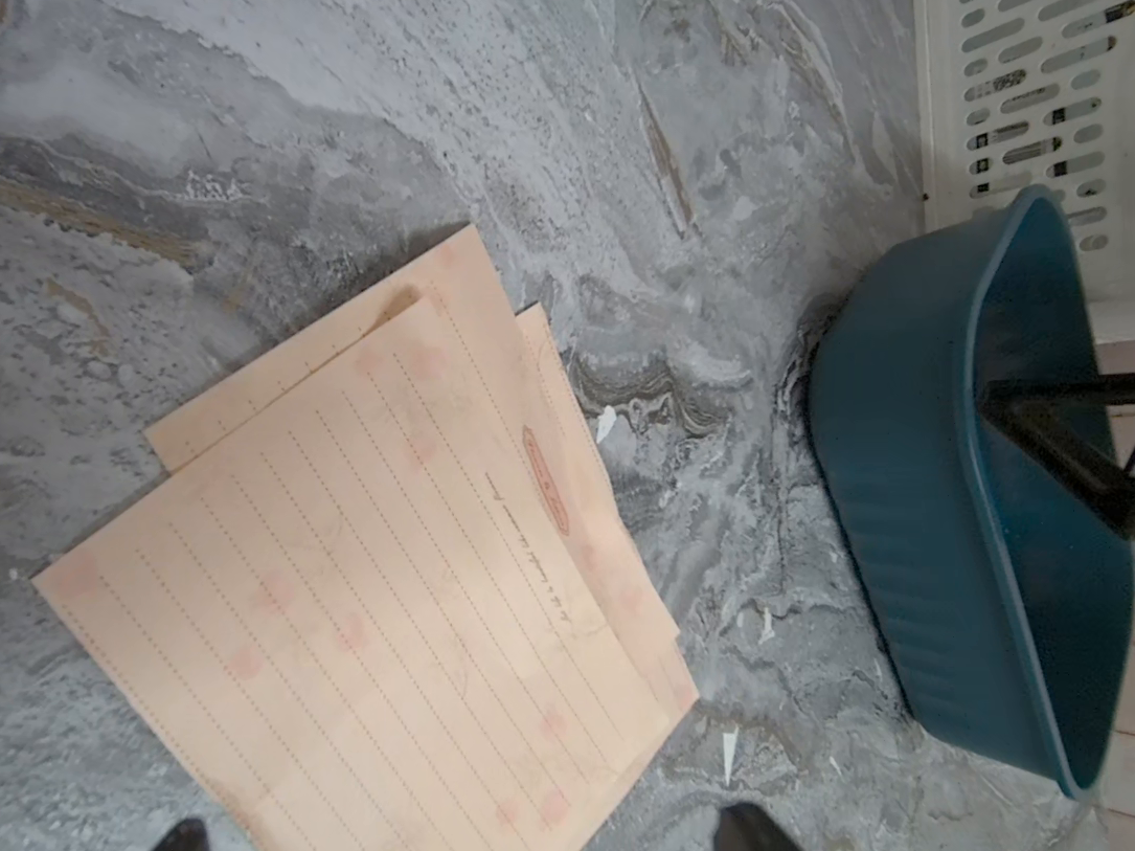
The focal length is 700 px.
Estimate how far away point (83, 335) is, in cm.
14.1
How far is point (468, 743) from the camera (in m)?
0.191
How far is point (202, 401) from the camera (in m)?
0.153
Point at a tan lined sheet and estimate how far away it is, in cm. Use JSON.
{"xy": [336, 609], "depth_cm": 16.9}
